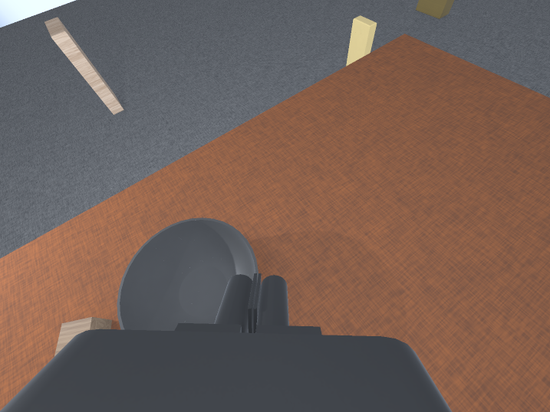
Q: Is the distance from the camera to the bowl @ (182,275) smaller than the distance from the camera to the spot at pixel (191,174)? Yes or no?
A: Yes.
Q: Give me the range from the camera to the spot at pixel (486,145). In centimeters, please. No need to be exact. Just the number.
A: 39
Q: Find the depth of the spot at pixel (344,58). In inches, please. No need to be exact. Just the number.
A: 77
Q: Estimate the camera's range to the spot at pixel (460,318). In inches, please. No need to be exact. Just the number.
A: 11
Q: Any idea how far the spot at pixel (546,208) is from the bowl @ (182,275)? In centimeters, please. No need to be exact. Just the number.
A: 48
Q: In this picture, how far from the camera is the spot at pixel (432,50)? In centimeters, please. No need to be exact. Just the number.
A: 52
